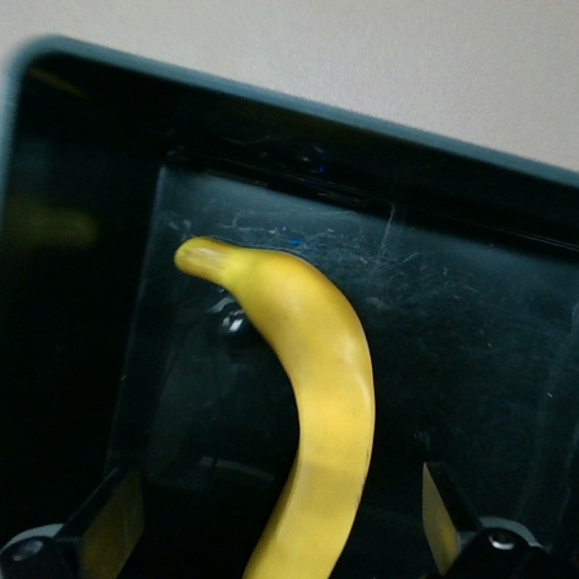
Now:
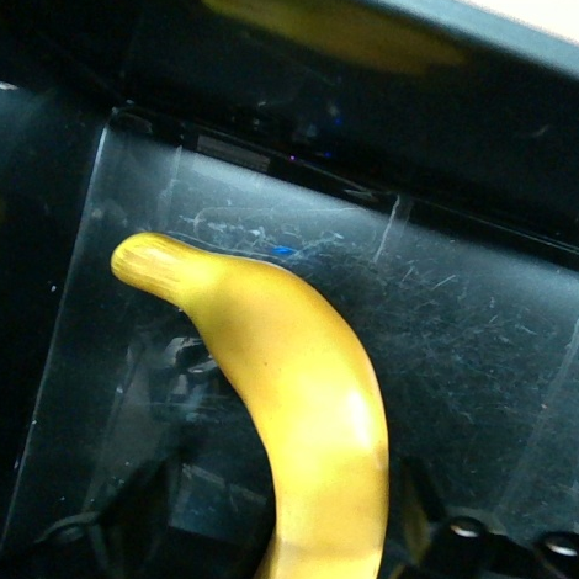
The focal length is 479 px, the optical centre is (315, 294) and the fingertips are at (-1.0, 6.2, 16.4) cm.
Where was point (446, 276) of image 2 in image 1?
[410, 254]
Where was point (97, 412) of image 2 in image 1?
[166, 366]
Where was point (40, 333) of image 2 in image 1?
[126, 311]
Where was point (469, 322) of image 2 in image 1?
[429, 286]
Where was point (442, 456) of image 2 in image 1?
[418, 386]
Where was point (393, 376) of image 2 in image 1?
[377, 328]
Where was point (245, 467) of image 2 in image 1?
[275, 401]
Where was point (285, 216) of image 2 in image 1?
[292, 219]
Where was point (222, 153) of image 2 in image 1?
[246, 177]
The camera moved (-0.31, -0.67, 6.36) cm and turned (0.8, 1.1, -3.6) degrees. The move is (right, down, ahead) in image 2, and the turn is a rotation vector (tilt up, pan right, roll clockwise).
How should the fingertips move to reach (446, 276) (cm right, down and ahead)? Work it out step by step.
In image 1: (410, 254)
Lens distortion: small
Without the rotation = (410, 254) rotated by (-0.8, -1.1, 3.6) degrees = (402, 267)
Parallax in x = 402 - 446 = -44 px
Pixels from centre = 402 - 315 = 87 px
Depth = (focal length · move right - pixels from centre · move ahead) / parallax = (479 · (-0.31) - 87 · 6.36) / (-44) = (-148.49 - 553.32) / (-44) = -701.81 / (-44) = 16.0 cm
Right of the camera = (x - centre x) · depth / focal length = (446 - 315) · 16.0 / 479 = 4.4 cm
Down from the camera = (y - centre y) · depth / focal length = (276 - 294) · 16.0 / 479 = -0.6 cm
From the fingertips = (right, down, depth) - fingertips = (4.4, -0.6, 16.0) - (-1.0, 6.2, 16.4) = (5.4, -6.8, -0.4) cm
Between the fingers? no
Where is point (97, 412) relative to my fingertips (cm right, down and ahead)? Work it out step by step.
In image 1: (166, 366)
Lens distortion: small
Without the rotation = (166, 366) rotated by (-0.8, -1.1, 3.6) degrees = (151, 363)
Parallax in x = 151 - 97 = 54 px
Pixels from centre = 151 - 315 = -164 px
Depth = (focal length · move right - pixels from centre · move ahead) / parallax = (479 · (-0.31) - (-164) · 6.36) / 54 = (-148.49 - (-1043.04)) / 54 = 894.55 / 54 = 16.6 cm
Right of the camera = (x - centre x) · depth / focal length = (97 - 315) · 16.6 / 479 = -7.6 cm
Down from the camera = (y - centre y) · depth / focal length = (412 - 294) · 16.6 / 479 = 4.1 cm
From the fingertips = (right, down, depth) - fingertips = (-7.6, 4.1, 16.6) - (-1.0, 6.2, 16.4) = (-6.6, -2.1, 0.2) cm
Between the fingers? no
